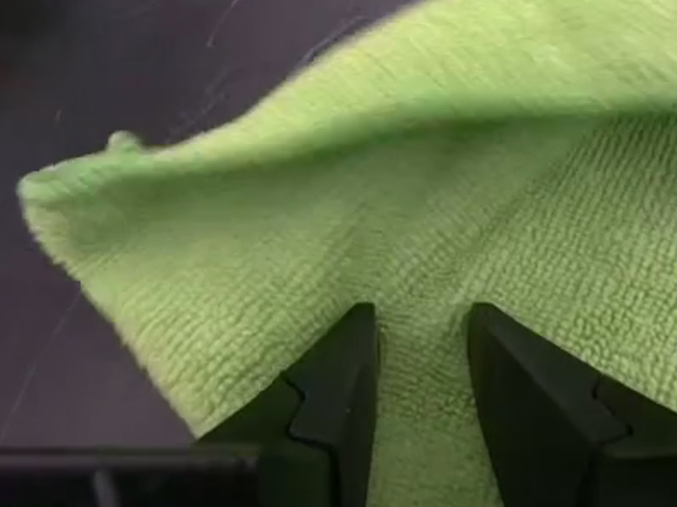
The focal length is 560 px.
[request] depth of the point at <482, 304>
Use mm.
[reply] Estimated at 105 mm.
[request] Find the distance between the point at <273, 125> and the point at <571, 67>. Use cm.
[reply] ~5.5 cm
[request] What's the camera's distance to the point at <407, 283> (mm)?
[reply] I'd estimate 102 mm.
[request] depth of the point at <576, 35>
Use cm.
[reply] Approximately 9.9 cm.
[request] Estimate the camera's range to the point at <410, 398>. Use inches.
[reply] I'd estimate 3.8 in.
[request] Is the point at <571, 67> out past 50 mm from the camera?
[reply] yes
